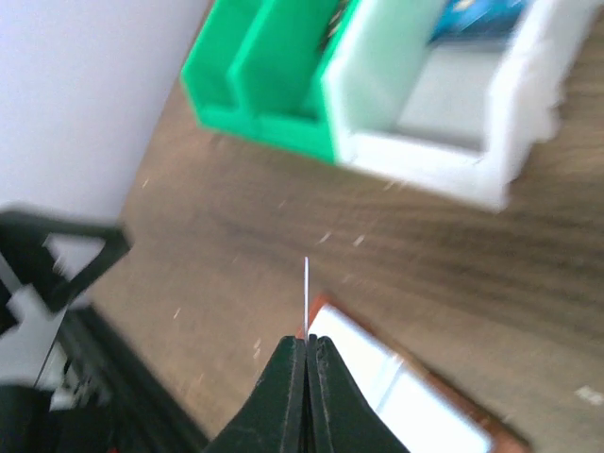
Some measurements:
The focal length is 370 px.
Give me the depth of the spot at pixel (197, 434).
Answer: Approximately 33.3 cm.
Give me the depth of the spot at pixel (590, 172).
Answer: Approximately 19.6 cm.
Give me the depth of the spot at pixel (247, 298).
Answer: Approximately 34.3 cm.
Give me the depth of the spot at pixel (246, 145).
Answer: Approximately 42.5 cm.
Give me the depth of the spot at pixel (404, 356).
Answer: Approximately 23.1 cm.
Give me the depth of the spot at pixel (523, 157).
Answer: Approximately 21.6 cm.
